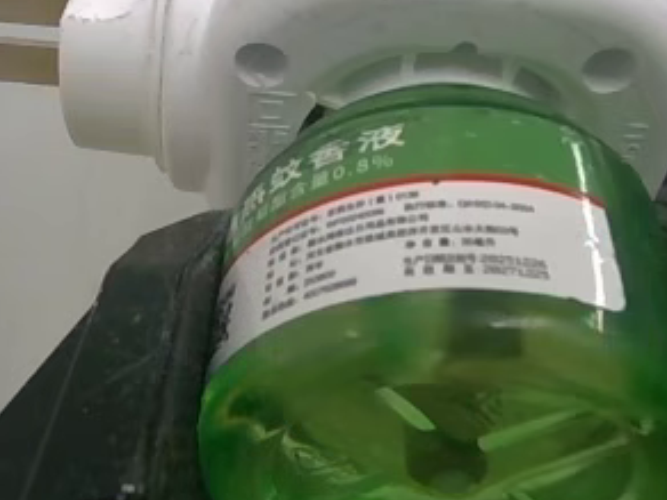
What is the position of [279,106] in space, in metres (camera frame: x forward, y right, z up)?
(0.091, -0.006, 0.015)

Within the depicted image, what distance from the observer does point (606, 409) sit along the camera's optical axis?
6.6cm

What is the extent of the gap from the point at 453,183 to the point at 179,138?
0.130 ft

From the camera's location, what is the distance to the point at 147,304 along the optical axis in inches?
2.88

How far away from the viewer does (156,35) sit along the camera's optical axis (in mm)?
95

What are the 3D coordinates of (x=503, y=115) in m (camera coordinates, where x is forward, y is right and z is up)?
(0.076, 0.015, 0.012)

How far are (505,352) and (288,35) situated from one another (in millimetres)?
38

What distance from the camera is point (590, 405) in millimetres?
66

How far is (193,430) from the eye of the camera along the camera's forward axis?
7.1cm

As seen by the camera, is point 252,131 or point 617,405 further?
point 252,131

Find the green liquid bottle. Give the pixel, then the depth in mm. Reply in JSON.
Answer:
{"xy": [430, 343], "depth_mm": 63}

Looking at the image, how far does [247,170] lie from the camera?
98 mm

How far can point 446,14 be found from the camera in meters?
0.081

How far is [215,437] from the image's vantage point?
0.071 metres

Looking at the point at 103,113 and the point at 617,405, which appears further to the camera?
the point at 103,113

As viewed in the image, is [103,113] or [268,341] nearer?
[268,341]
